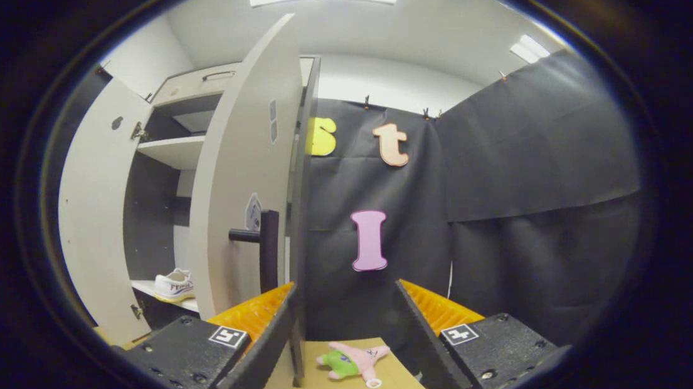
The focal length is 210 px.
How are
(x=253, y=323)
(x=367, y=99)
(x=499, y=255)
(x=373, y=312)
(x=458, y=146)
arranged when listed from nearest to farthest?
(x=253, y=323) < (x=499, y=255) < (x=373, y=312) < (x=458, y=146) < (x=367, y=99)

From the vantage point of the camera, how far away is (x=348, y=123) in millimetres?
1049

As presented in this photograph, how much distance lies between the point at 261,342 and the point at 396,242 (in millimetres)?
908

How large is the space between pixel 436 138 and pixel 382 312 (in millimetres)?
1125

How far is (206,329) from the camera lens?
0.05 meters

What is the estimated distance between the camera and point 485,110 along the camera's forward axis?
2.444 feet

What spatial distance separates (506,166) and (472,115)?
38.9 cm

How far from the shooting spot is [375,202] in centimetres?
94.2

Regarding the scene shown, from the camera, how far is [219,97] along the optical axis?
416mm

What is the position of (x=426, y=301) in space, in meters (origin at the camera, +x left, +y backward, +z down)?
(-0.053, -0.105, 0.078)

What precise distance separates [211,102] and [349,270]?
2.990ft

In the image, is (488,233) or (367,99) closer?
(488,233)

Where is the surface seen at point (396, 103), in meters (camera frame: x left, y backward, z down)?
(-0.332, -1.165, -0.681)

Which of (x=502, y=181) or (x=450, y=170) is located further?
(x=450, y=170)

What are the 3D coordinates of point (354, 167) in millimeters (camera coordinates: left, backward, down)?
(-40, -973, -150)

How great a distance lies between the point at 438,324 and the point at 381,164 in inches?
38.09

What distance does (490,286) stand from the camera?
62.9cm

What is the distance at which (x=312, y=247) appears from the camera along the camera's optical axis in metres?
0.85

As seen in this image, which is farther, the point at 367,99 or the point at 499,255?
the point at 367,99

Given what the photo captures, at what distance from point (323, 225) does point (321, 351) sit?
62.7 centimetres

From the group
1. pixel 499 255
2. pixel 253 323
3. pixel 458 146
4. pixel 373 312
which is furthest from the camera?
pixel 458 146

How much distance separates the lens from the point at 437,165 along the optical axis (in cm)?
103.1

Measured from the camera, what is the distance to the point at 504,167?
25.70 inches
